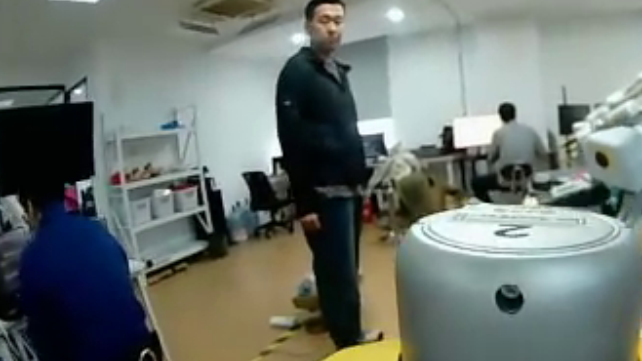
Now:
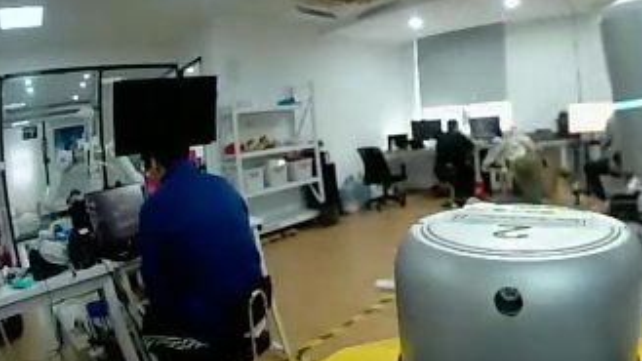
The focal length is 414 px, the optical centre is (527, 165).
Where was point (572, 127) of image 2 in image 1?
[458, 142]
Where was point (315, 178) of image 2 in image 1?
[201, 207]
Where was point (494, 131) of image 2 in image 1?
[379, 149]
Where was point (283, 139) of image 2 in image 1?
[168, 166]
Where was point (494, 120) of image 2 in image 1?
[378, 137]
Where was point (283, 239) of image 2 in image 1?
[174, 274]
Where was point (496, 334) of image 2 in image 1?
moved
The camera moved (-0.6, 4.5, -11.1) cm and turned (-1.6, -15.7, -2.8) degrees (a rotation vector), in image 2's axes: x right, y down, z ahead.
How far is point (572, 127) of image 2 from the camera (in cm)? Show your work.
In image 1: (458, 142)
Lens distortion: small
Without the rotation = (458, 142) rotated by (1.6, 15.7, 2.8) degrees = (574, 130)
Disparity in y = 130 - 127 = 3 px, too small to triangulate
Depth by eye ≈ 496.7 cm
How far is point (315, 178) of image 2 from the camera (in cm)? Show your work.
In image 1: (201, 207)
Lens distortion: too large to triangulate
Depth by eye ≈ 457.3 cm
